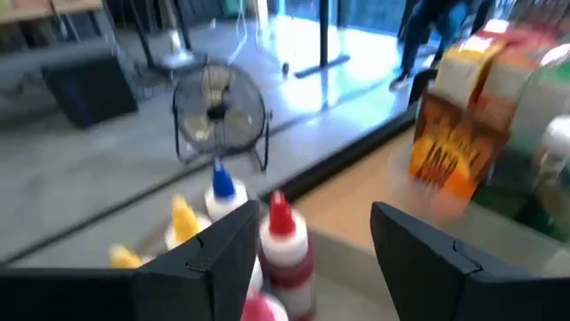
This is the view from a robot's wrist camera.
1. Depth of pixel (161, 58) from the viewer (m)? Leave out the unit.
2.97
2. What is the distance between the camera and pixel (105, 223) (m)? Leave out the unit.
1.45
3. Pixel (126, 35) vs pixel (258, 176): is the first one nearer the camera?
nope
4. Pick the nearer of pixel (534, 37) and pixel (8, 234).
pixel (534, 37)
